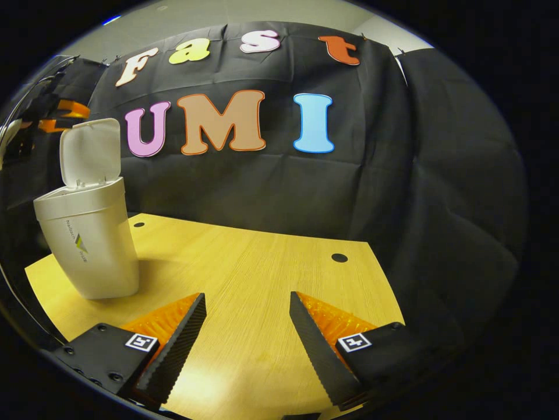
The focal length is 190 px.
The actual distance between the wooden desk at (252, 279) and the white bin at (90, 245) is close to 36.8 centimetres.
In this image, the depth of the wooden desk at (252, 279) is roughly 42.5 centimetres.
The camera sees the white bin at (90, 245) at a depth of 21.2 centimetres.
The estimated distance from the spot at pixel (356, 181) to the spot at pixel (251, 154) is 42.7 centimetres.
